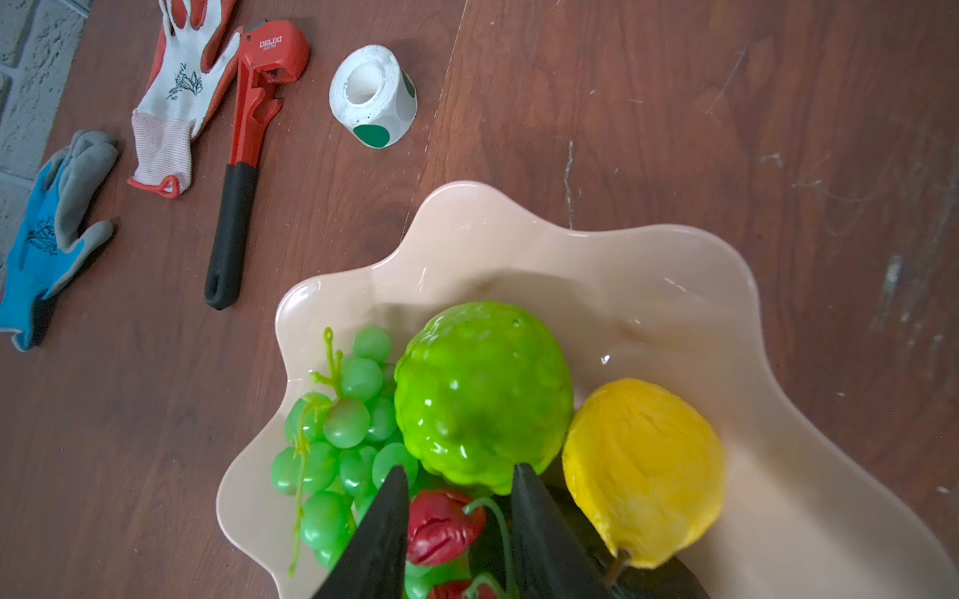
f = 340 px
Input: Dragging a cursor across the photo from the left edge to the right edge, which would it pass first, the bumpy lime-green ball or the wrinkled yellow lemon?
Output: The bumpy lime-green ball.
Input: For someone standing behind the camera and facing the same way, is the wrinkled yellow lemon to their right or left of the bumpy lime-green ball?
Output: Right.
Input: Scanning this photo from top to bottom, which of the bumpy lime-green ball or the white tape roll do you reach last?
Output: The bumpy lime-green ball.
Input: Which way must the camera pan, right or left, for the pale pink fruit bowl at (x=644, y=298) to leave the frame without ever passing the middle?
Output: Left.
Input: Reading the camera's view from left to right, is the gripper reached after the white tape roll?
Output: Yes.
